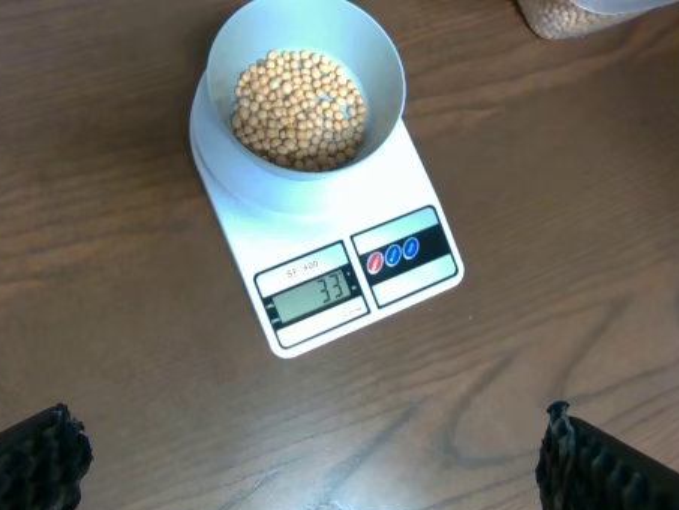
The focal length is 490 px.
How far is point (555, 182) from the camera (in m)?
0.399
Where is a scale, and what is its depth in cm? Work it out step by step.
Position in the image: (340, 242)
Endpoints: (222, 227), (416, 150)
Apparent span = √((416 − 222)² + (227 − 150)²) = 209 px
True span ≈ 15.2 cm
Depth = focal length × true span / apparent span = 490 × 15.2 / 209 = 35.6 cm
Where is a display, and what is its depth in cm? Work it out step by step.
Position in the image: (302, 300)
Endpoints: (278, 310), (346, 282)
Apparent span = √((346 − 278)² + (310 − 282)²) = 74 px
True span ≈ 5.1 cm
Depth = focal length × true span / apparent span = 490 × 5.1 / 74 = 33.8 cm
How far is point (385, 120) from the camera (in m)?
0.308
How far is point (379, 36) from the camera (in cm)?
30.4
